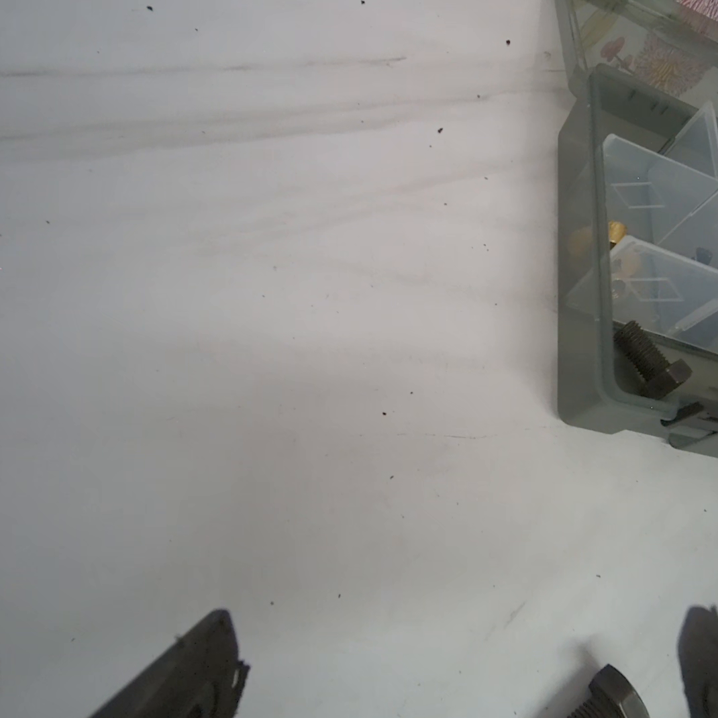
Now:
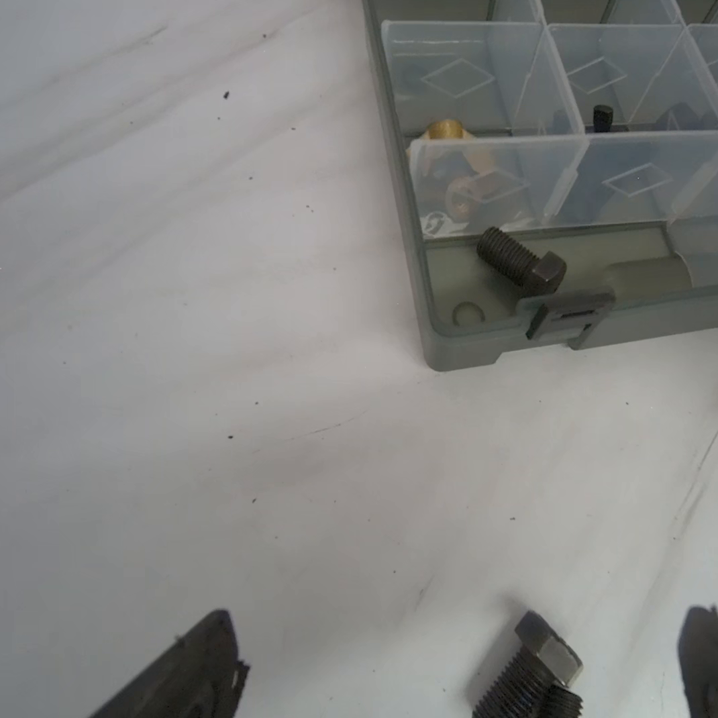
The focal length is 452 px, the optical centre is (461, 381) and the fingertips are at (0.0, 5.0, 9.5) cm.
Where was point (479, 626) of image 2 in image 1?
[555, 665]
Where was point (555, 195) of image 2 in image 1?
[692, 316]
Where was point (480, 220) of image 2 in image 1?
[626, 311]
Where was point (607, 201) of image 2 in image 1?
out of view
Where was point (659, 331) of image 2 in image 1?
out of view
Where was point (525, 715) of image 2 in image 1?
out of view
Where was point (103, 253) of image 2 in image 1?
[314, 218]
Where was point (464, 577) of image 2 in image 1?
[550, 614]
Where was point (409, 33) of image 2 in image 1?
[622, 149]
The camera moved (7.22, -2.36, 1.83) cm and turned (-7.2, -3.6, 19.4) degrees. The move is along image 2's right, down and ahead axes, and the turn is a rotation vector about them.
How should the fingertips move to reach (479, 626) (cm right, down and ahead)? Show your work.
Same point in image 1: (555, 665)
Lens distortion: small
Without the rotation = (555, 665) rotated by (7.2, 3.6, -19.4) degrees = (654, 548)
Shift in x = 654 - 479 = 175 px
Pixels from centre = 654 - 461 = 193 px
Depth = (focal length * move right - pixels from centre * move ahead) / shift = (452 * 7.22 - 193 * 1.83) / 175 = (3263.44 - 353.19) / 175 = 2910.25 / 175 = 16.6 cm
Right of the camera ≈ 0.7 cm
Down from the camera ≈ 8.5 cm
From the fingertips = (right, down, depth) - fingertips = (0.7, 8.5, 16.6) - (0.0, 5.0, 9.5) = (0.7, 3.5, 7.1) cm
Would closing now pinch that exact spot? no
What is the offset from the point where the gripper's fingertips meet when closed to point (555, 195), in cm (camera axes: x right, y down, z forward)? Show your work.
Same point in image 1: (692, 316)
Lens distortion: small
Without the rotation = (692, 316) rotated by (7.2, 3.6, -19.4) degrees = (691, 170)
Shift in x = 691 - 555 = 136 px
Pixels from centre = 691 - 461 = 230 px
Depth = (focal length * move right - pixels from centre * move ahead) / shift = (452 * 7.22 - 230 * 1.83) / 136 = (3263.44 - 420.9) / 136 = 2842.54 / 136 = 20.9 cm
Right of the camera ≈ 4.4 cm
Down from the camera ≈ -8.0 cm
From the fingertips = (right, down, depth) - fingertips = (4.4, -8.0, 20.9) - (0.0, 5.0, 9.5) = (4.4, -13.0, 11.4) cm
Would closing now pinch that exact spot? no
